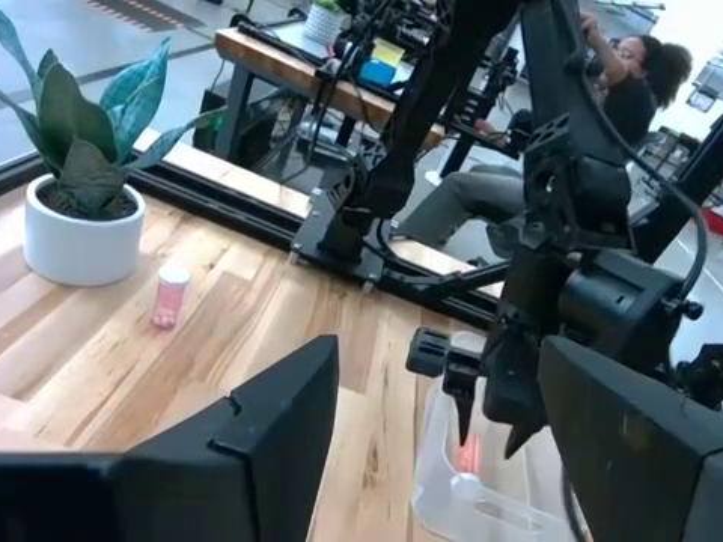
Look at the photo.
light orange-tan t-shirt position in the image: Not in this picture
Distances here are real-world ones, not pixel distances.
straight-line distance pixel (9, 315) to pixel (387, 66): 1.461 m
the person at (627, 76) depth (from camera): 0.391 m
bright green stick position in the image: No bright green stick visible
